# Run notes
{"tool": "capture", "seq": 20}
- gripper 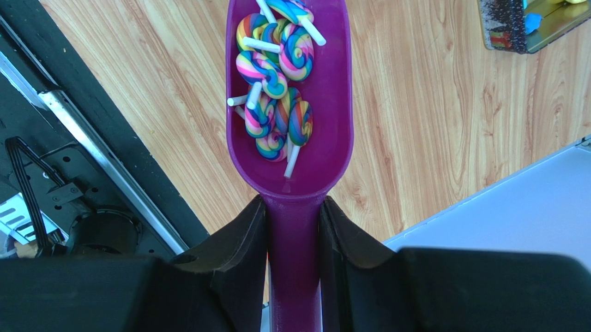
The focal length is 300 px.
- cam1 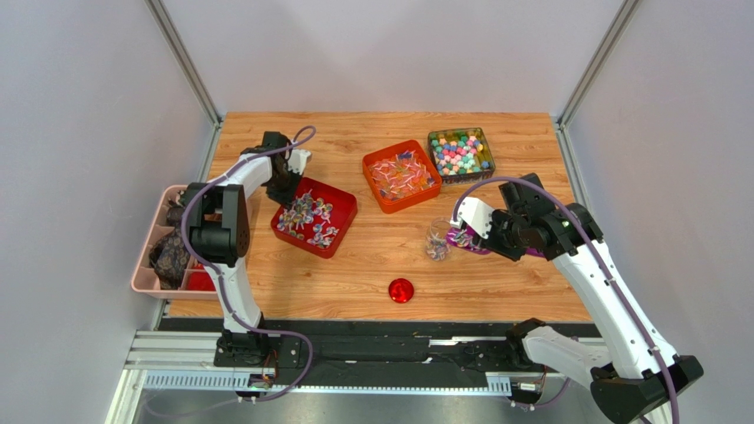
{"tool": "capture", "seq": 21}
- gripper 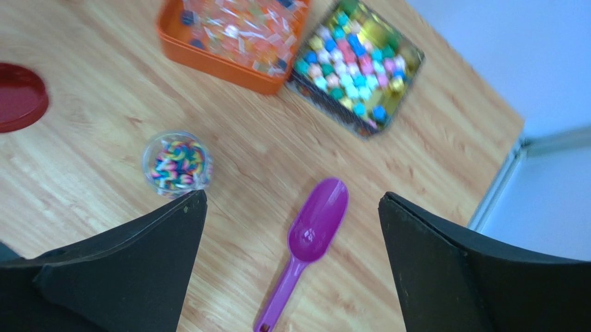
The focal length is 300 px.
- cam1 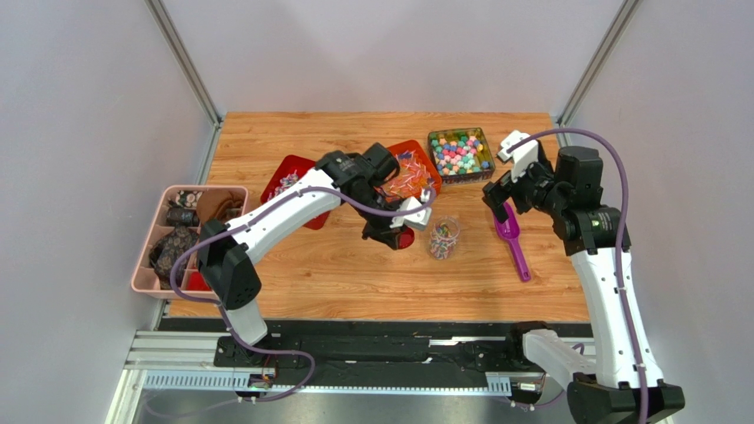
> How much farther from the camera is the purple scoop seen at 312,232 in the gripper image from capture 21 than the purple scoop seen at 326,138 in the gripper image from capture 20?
281mm
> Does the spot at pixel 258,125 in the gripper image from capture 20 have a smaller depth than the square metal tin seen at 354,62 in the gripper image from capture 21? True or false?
true
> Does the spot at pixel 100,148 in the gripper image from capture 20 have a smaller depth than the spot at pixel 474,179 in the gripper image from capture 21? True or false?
true
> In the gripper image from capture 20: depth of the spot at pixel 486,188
504mm
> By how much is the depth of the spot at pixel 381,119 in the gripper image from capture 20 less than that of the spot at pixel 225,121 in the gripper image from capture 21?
57mm
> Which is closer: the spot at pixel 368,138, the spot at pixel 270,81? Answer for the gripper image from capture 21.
the spot at pixel 270,81
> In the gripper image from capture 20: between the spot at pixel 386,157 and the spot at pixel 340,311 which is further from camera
the spot at pixel 386,157
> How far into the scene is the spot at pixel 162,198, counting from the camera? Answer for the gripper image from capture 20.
358mm
